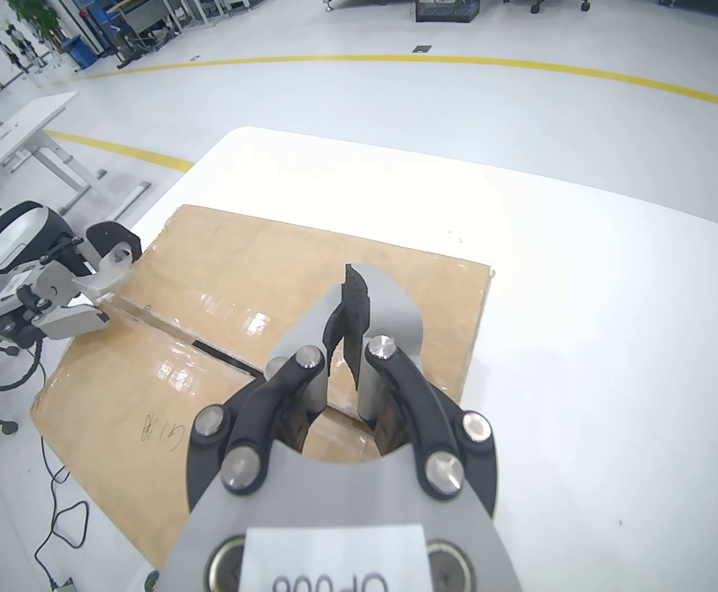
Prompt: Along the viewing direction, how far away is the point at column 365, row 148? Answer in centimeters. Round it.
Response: About 51 centimeters.

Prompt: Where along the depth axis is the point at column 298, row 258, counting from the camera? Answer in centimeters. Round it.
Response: About 22 centimeters.

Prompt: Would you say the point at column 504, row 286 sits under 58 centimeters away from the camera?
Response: Yep.

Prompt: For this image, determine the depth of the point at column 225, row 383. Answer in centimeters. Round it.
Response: About 18 centimeters.

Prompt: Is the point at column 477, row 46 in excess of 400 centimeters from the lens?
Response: Nope.

